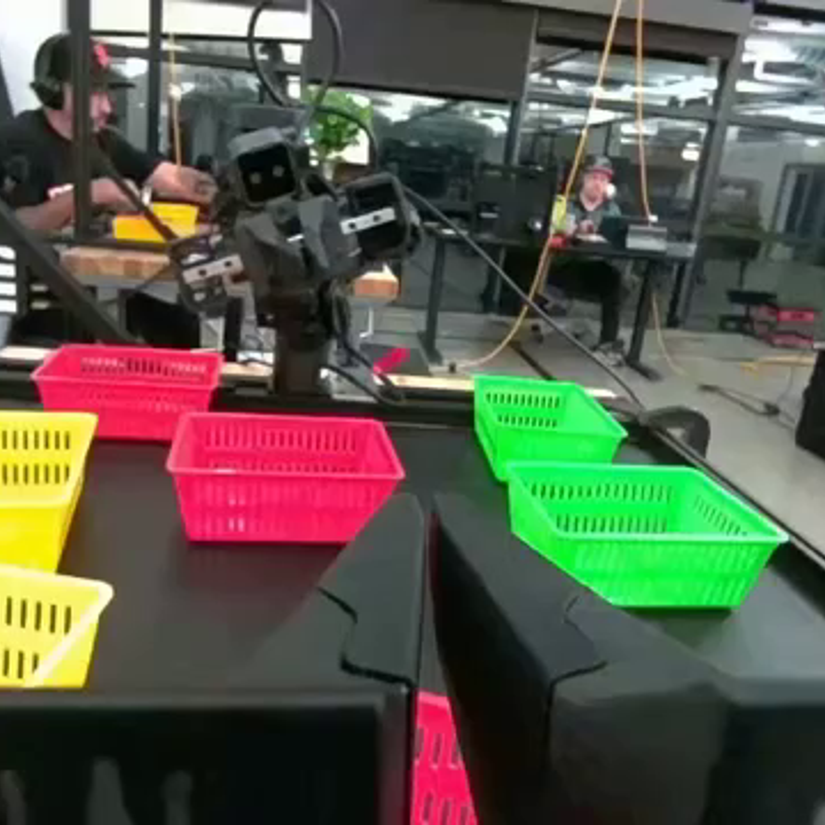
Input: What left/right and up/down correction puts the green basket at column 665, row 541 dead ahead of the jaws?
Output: 0.160 m right, then 0.168 m down.
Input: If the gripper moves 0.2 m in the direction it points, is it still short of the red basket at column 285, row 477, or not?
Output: Yep.
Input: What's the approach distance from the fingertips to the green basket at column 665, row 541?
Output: About 0.286 m.
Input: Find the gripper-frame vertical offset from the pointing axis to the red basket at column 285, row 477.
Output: 0.145 m down.
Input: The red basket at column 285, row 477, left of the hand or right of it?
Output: Left.
